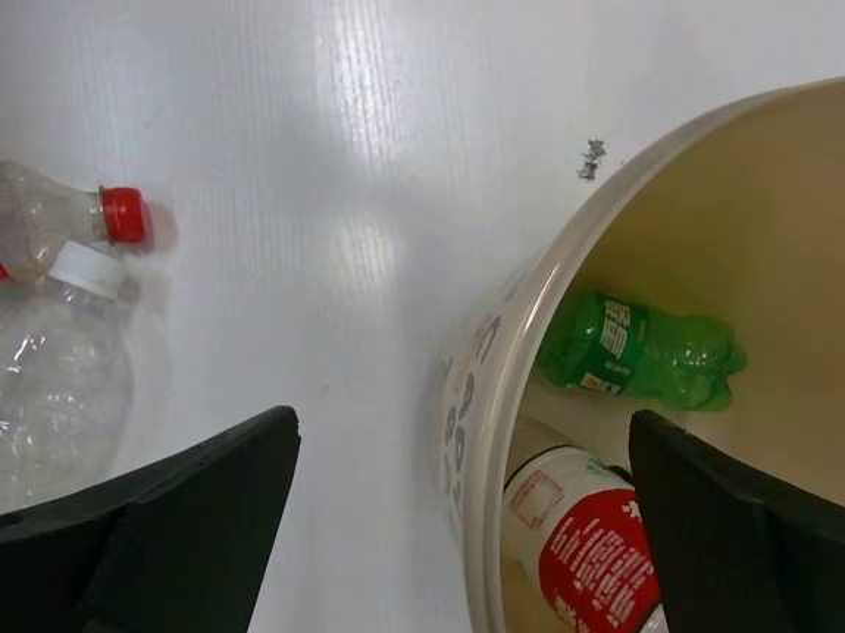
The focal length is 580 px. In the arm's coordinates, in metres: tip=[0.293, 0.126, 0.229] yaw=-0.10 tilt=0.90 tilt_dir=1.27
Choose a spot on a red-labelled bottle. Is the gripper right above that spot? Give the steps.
Red-labelled bottle: pixel (44, 213)
Where the gripper would land: (460, 422)
Offset right in the picture: about -0.178 m
Offset up in the picture: about 0.087 m
Picture right, in the arm's axes = (cos(yaw), sin(yaw)) = (cos(-0.10), sin(-0.10)) = (0.995, -0.100)
Picture up, in the arm's axes = (-sin(yaw), cos(yaw)) = (0.100, 0.995)
Move = offset right * picture right + offset up * picture up = -0.178 * (0.995, -0.100) + 0.087 * (0.100, 0.995) = (-0.168, 0.104) m
Goal = tip + move = (0.293, 0.126) + (-0.168, 0.104) = (0.125, 0.230) m
Distance to move = sqrt((-0.168)^2 + 0.104^2) = 0.198 m
Lined up (within 0.02 m)? 0.198 >= 0.02, so no
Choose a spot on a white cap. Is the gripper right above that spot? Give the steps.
White cap: pixel (83, 268)
Where the gripper would land: (460, 422)
Offset right in the picture: about -0.158 m
Offset up in the picture: about 0.060 m
Picture right, in the arm's axes = (cos(yaw), sin(yaw)) = (cos(-0.10), sin(-0.10)) = (0.995, -0.100)
Picture up, in the arm's axes = (-sin(yaw), cos(yaw)) = (0.100, 0.995)
Move = offset right * picture right + offset up * picture up = -0.158 * (0.995, -0.100) + 0.060 * (0.100, 0.995) = (-0.151, 0.075) m
Goal = tip + move = (0.293, 0.126) + (-0.151, 0.075) = (0.142, 0.201) m
Distance to move = sqrt((-0.151)^2 + 0.075^2) = 0.169 m
Lined up (within 0.02 m)? 0.169 >= 0.02, so no
